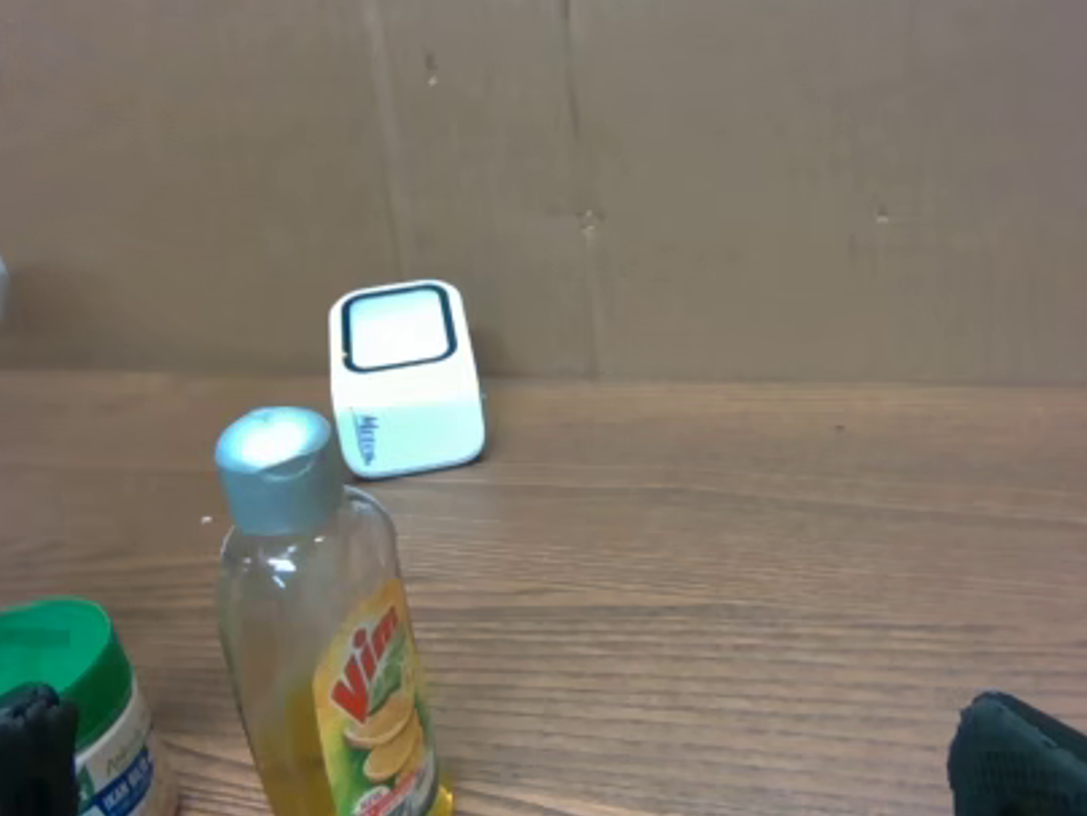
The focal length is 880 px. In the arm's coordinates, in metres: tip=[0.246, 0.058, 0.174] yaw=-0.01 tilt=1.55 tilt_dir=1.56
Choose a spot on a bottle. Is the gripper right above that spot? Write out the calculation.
Bottle: pixel (318, 644)
Spot straight below the gripper: below the image
Gap right in the image ≈ -0.069 m
Gap up in the image ≈ 0.116 m
Image right, in the arm's axes = (cos(yaw), sin(yaw)) = (cos(-0.01), sin(-0.01)) = (1.000, -0.010)
Image up, in the arm's axes = (-sin(yaw), cos(yaw)) = (0.010, 1.000)
Move = gap right × image right + gap up × image up = -0.069 × (1.000, -0.010) + 0.116 × (0.010, 1.000) = (-0.068, 0.117) m
New position = tip + move = (0.246, 0.058) + (-0.068, 0.117) = (0.178, 0.175) m
Length of the move = √((-0.068)² + 0.117²) = 0.135 m
Lined up (within 0.02 m)? 0.135 ≥ 0.02, so no
